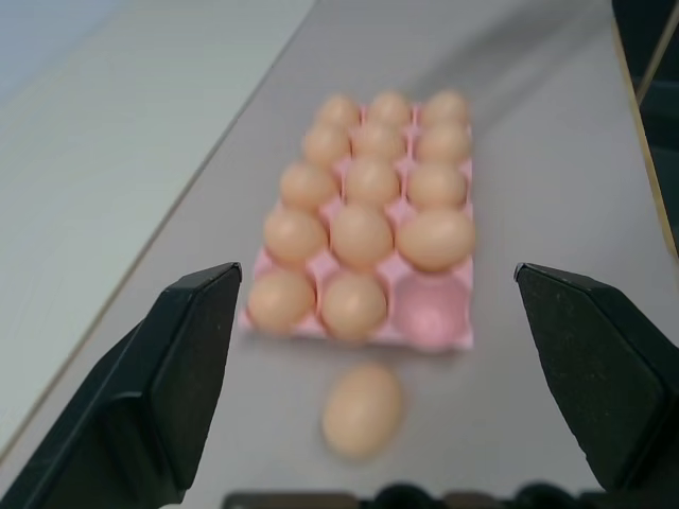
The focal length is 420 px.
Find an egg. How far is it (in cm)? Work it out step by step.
Pixel: (364, 413)
Edge pixels: (341, 456), (386, 368)
Size in pixels = √((386 − 341)² + (456 − 368)²) = 99 px
Real size ≈ 4.7 cm
Distance from the camera = focal length × real size / size in pixels = 420 × 4.7 / 99 = 19.9 cm
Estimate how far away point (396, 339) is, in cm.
22.3
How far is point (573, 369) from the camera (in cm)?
8.1
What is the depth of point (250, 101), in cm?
44.9
